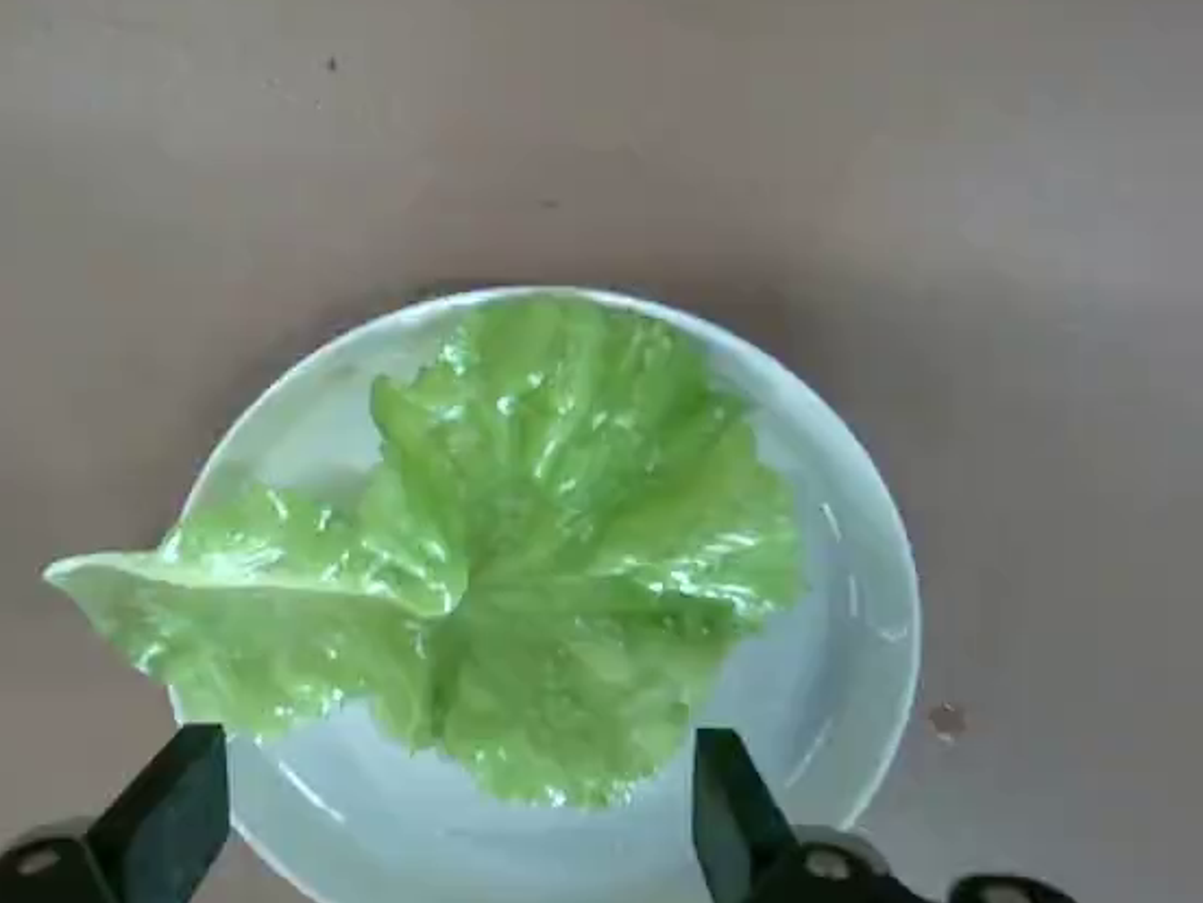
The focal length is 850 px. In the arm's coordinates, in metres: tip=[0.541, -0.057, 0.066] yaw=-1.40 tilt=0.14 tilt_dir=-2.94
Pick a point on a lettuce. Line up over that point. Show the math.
Lettuce: at (487, 555)
Going straight down, the gripper lands at: (478, 617)
Offset right in the image ~ 0.003 m
Offset up in the image ~ 0.018 m
Image right, in the arm's axes = (cos(yaw), sin(yaw)) = (cos(-1.40), sin(-1.40)) = (0.170, -0.985)
Image up, in the arm's axes = (-sin(yaw), cos(yaw)) = (0.985, 0.170)
Move = offset right * image right + offset up * image up = 0.003 * (0.170, -0.985) + 0.018 * (0.985, 0.170) = (0.018, 0.000) m
Goal = tip + move = (0.541, -0.057) + (0.018, 0.000) = (0.559, -0.057) m
Distance to move = sqrt(0.018**2 + 0.000**2) = 0.018 m
Lined up before the move (within 0.02 m)? 0.018 < 0.02, so yes
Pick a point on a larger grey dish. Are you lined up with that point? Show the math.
Larger grey dish: at (831, 635)
Going straight down, the gripper lands at: (478, 617)
Offset right in the image ~ 0.088 m
Offset up in the image ~ -0.006 m
Image right, in the arm's axes = (cos(yaw), sin(yaw)) = (cos(-1.40), sin(-1.40)) = (0.170, -0.985)
Image up, in the arm's axes = (-sin(yaw), cos(yaw)) = (0.985, 0.170)
Move = offset right * image right + offset up * image up = 0.088 * (0.170, -0.985) + (-0.006) * (0.985, 0.170) = (0.009, -0.088) m
Goal = tip + move = (0.541, -0.057) + (0.009, -0.088) = (0.550, -0.145) m
Distance to move = sqrt(0.009**2 + (-0.088)**2) = 0.088 m
Lined up (within 0.02 m)? 0.088 >= 0.02, so no
